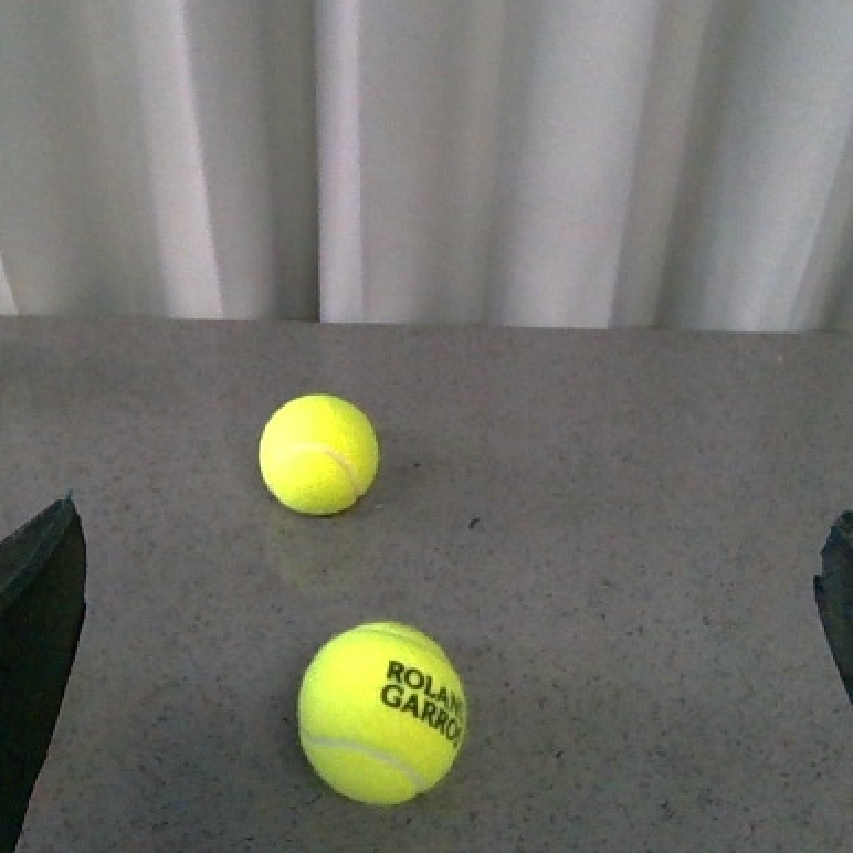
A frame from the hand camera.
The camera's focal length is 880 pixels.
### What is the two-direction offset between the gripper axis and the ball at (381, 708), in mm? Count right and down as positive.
-3, 219

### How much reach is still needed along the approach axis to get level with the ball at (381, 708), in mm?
140

